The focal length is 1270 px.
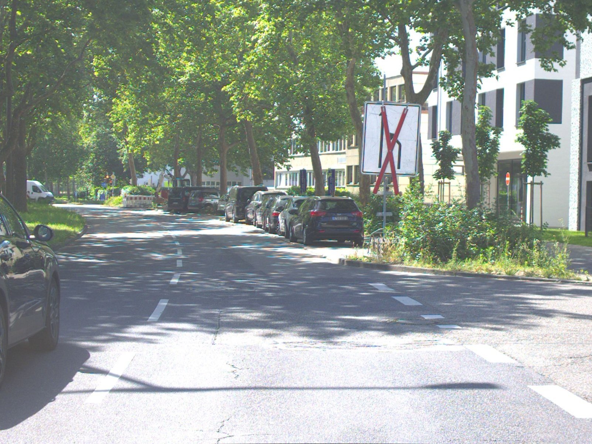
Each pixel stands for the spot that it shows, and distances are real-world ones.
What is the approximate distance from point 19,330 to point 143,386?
3.67 feet

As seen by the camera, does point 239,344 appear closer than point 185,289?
Yes

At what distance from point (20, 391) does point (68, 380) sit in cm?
65

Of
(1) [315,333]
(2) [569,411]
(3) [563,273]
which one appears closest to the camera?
(2) [569,411]

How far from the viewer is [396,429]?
8.35 meters

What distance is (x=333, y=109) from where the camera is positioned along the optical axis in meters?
57.8

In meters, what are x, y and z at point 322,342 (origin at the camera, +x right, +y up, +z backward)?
(0.28, -1.28, -13.52)

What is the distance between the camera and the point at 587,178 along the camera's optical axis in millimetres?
53398

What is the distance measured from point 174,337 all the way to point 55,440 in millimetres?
5981

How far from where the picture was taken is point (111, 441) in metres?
7.95

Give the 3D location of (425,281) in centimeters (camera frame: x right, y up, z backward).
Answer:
(232, -105, -2263)

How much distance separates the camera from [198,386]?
10308 mm

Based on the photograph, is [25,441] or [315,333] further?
[315,333]

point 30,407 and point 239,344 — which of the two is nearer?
point 30,407

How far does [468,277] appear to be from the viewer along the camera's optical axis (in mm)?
23217

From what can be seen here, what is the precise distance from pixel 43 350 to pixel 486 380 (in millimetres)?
3991

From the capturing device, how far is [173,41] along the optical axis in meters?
59.7

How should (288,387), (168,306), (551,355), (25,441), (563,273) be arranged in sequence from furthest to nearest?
(563,273)
(168,306)
(551,355)
(288,387)
(25,441)

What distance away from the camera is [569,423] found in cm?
847

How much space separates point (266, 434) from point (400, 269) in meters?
17.4

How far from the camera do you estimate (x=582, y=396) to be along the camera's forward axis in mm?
9767

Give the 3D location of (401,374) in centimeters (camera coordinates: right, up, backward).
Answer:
(92, -132, -1101)

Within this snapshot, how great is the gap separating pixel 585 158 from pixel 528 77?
9.05 metres
